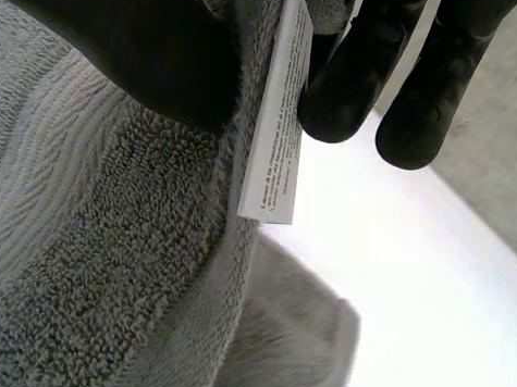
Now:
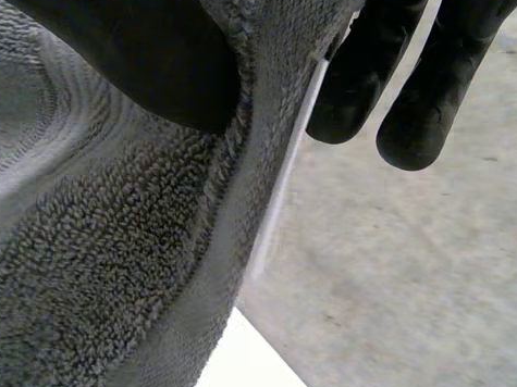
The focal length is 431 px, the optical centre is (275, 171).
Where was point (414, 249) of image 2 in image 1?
out of view
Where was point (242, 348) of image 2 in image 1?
[481, 235]
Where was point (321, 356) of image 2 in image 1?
out of view
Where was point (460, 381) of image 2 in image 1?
out of view
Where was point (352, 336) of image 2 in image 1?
out of view
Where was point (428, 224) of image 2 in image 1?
out of view
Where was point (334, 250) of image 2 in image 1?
out of view
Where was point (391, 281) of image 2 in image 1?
out of view
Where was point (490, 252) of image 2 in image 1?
out of view
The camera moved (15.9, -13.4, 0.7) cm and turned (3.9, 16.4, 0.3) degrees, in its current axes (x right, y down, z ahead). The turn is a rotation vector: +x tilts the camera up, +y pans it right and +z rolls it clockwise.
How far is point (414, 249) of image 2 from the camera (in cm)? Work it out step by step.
Same point in image 1: out of view, so can't triangulate
Depth: about 63.1 cm
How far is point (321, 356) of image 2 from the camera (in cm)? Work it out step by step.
Same point in image 1: out of view, so can't triangulate
Depth: about 68.2 cm
